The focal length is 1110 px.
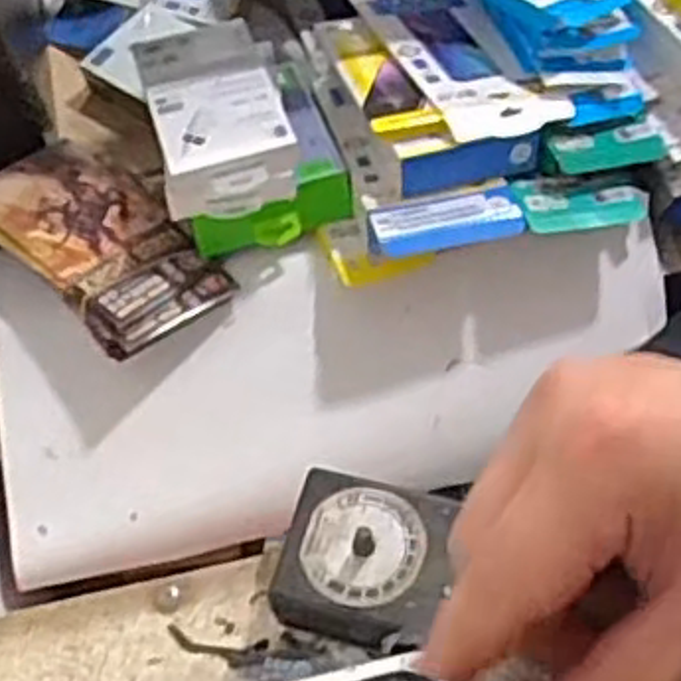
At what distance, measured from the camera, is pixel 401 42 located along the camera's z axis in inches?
38.47

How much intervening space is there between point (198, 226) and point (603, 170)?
351 mm

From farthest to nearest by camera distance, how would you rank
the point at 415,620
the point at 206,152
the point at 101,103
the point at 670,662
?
the point at 101,103 → the point at 206,152 → the point at 415,620 → the point at 670,662

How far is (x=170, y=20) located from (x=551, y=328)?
51.9 cm

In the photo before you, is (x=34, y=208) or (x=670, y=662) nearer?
(x=670, y=662)

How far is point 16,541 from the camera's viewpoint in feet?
3.068

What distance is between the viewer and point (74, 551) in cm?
93.1

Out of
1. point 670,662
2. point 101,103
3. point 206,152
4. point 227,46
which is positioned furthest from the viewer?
point 101,103

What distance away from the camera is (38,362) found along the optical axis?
0.956 meters

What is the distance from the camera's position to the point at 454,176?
3.044 feet

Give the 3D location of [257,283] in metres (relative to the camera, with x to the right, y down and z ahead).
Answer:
(-0.071, -0.050, 0.965)

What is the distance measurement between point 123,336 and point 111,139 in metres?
0.298

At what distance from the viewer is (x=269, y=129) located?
2.977 feet

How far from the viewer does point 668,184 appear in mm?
968

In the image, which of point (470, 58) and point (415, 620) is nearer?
point (415, 620)

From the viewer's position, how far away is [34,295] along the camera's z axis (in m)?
0.966

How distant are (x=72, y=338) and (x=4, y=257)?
92 millimetres

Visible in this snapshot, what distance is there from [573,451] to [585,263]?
76.4 cm

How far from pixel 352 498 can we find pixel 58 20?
3.340ft

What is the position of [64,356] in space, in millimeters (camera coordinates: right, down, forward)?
(-233, 12, 956)

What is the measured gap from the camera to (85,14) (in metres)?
1.229

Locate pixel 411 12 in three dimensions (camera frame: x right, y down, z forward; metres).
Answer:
(0.066, -0.303, 1.013)

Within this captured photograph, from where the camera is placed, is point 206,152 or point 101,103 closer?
point 206,152
